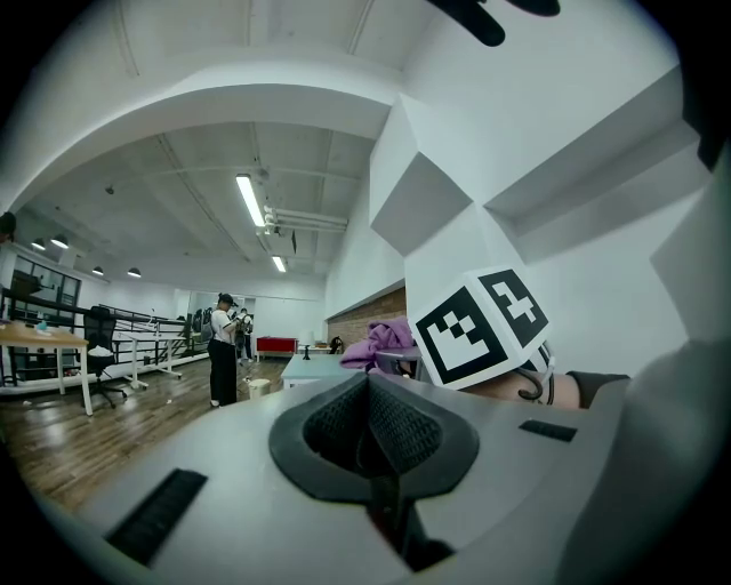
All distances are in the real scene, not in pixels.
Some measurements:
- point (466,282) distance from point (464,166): 56 cm
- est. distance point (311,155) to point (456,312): 257 cm
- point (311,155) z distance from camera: 184 cm
